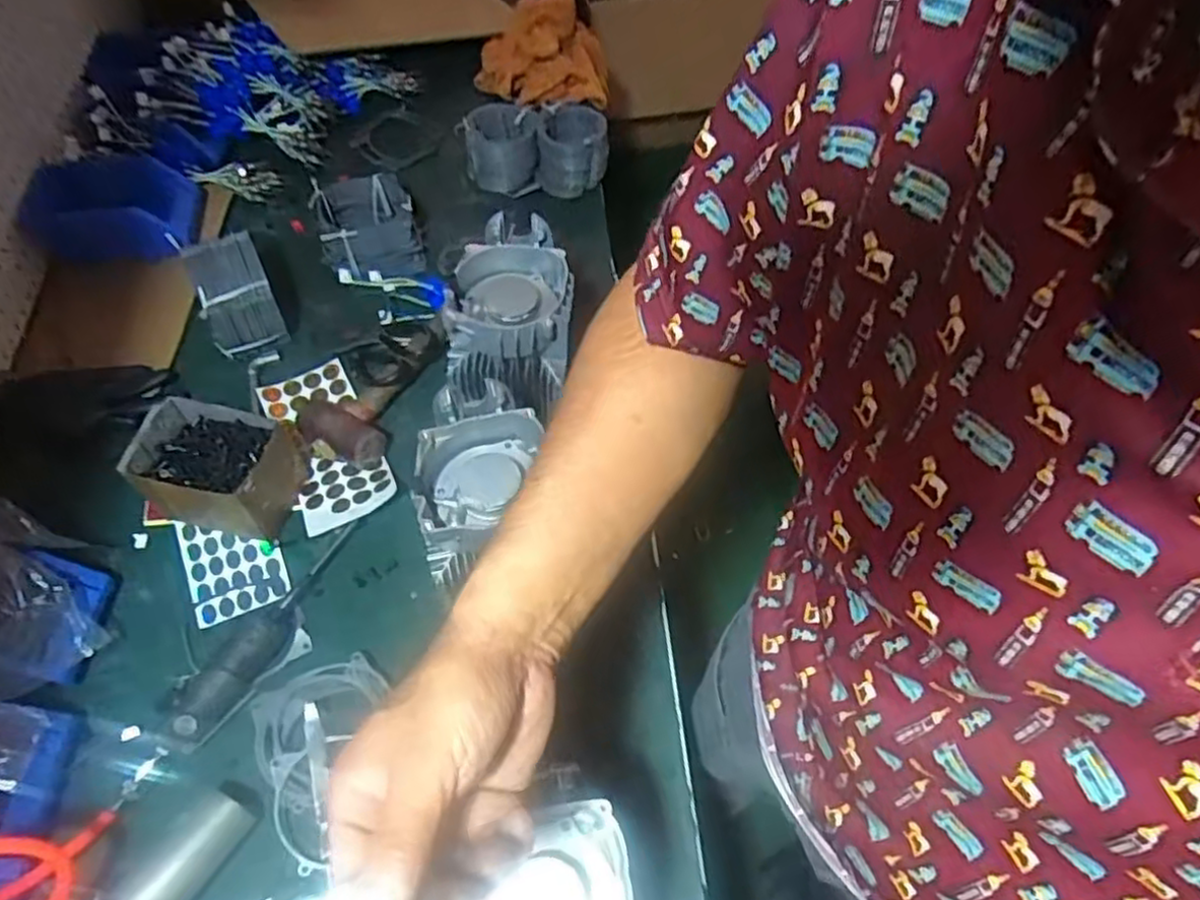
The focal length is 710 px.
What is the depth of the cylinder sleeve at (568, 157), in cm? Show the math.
Endpoints: (569, 102), (569, 200)
Physical span ≈ 14.5 cm
Span in the image = 200 − 102 = 98 px
Depth = focal length × physical span ÷ span in the image = 710 × 14.5 ÷ 98 = 105.1 cm
